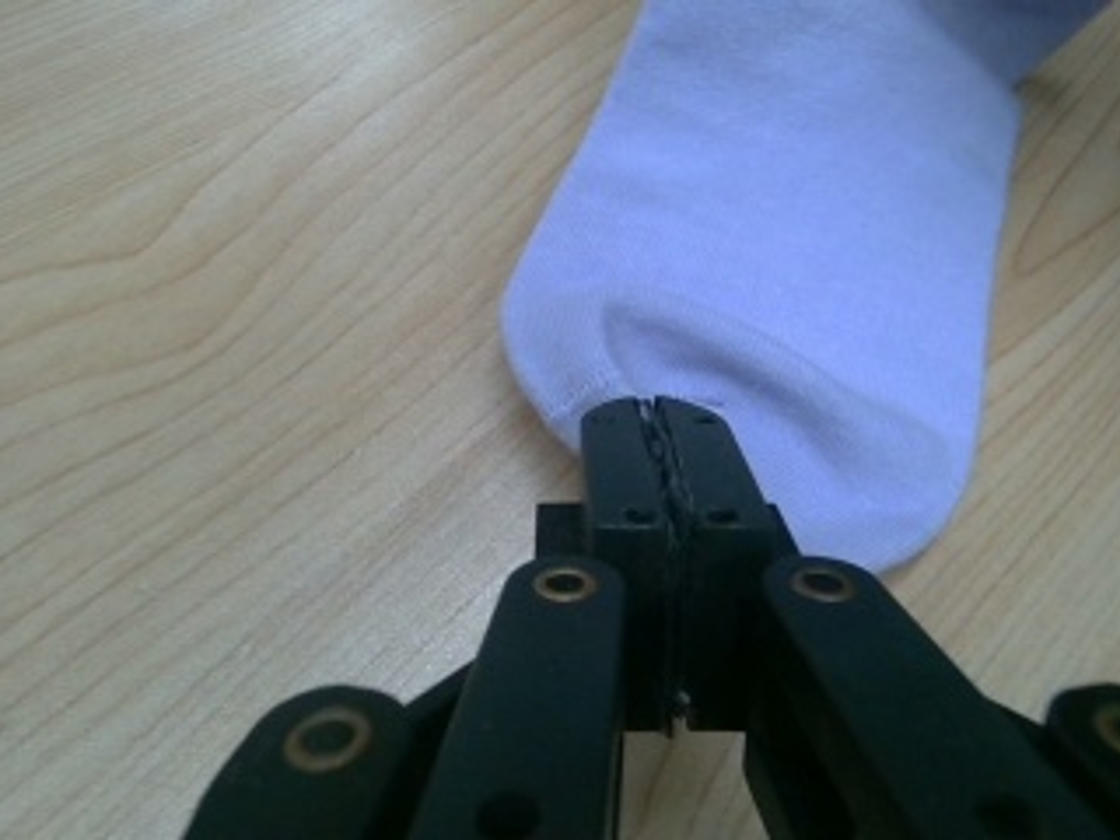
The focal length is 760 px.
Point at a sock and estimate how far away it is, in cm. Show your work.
Location: (754, 271)
Endpoints: (568, 172), (990, 289)
Size in the image = √((990 - 568)² + (289 - 172)²) = 438 px
Real size ≈ 8.0 cm
Distance = focal length · real size / size in the image = 760 · 8.0 / 438 = 13.9 cm
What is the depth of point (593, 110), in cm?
16.1
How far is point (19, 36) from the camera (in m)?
0.16
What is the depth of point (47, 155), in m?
0.15
